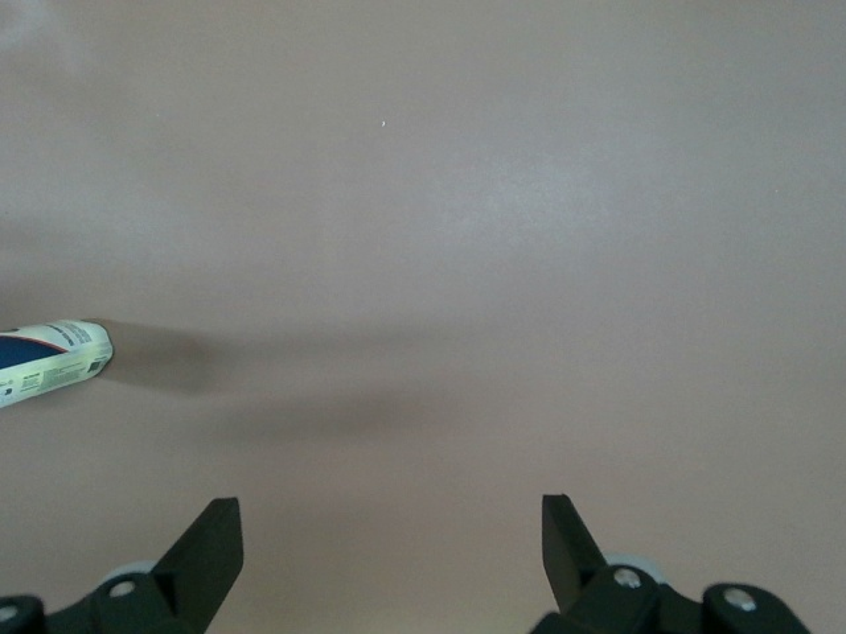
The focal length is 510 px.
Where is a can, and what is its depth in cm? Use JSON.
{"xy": [45, 357], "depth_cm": 51.2}
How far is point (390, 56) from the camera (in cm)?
57.2
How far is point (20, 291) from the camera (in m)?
0.621
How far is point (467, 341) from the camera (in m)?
0.611
